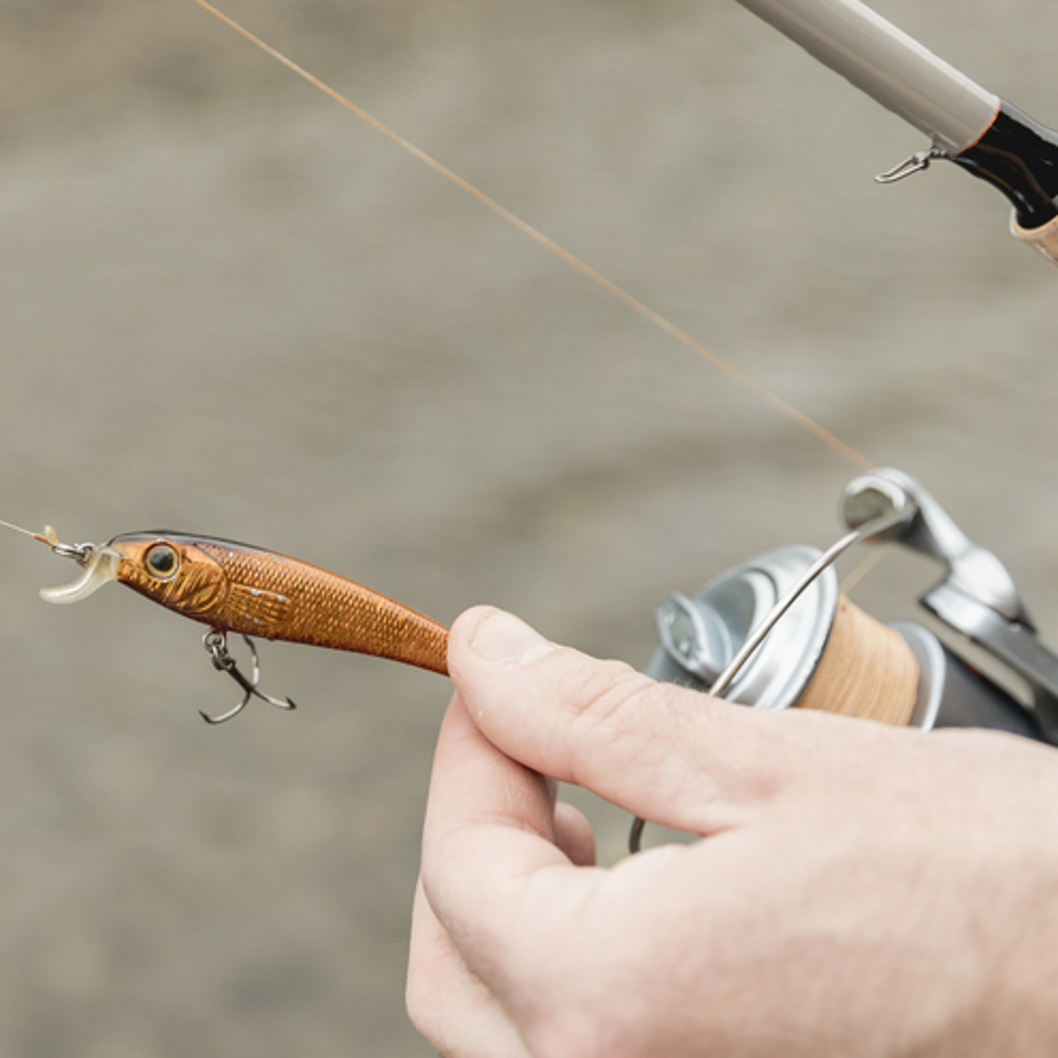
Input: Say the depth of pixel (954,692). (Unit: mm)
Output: 289
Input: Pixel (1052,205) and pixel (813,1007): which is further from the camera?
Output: pixel (1052,205)
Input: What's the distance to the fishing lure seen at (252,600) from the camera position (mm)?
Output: 246
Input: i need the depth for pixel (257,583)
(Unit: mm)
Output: 245
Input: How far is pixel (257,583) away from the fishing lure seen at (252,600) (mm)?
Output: 3
